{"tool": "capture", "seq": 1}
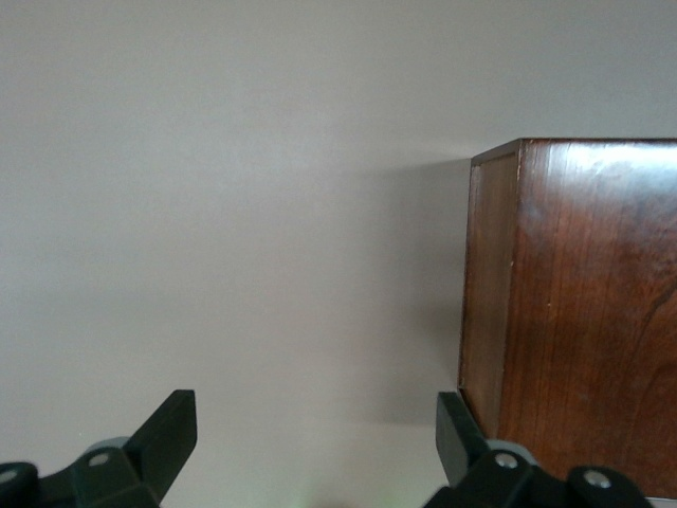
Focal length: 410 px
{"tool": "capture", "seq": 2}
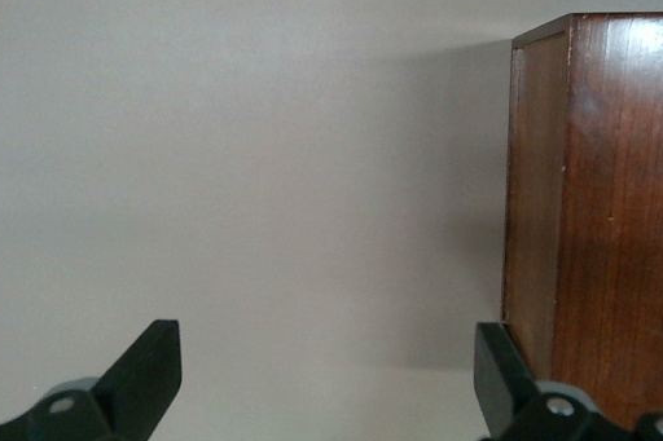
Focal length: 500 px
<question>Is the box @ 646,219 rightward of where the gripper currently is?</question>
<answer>Yes.</answer>
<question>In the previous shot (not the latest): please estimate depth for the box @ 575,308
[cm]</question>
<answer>37.9 cm.</answer>
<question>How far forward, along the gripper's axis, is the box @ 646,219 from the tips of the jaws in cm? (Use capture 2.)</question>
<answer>20.9 cm.</answer>
